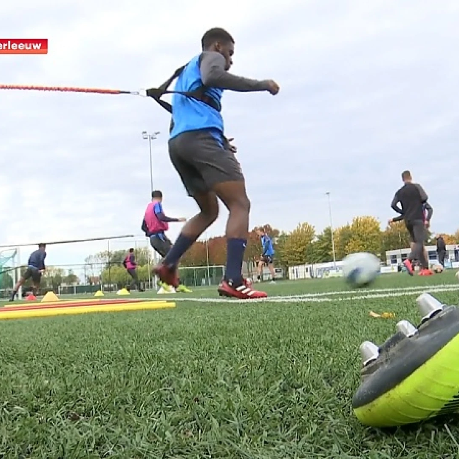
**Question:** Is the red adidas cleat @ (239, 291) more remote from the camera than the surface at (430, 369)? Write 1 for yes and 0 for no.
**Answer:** 1

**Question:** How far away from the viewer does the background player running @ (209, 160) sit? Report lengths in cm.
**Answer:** roughly 467.0 cm

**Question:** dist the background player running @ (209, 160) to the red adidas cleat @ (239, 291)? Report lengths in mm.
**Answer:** roughly 828 mm

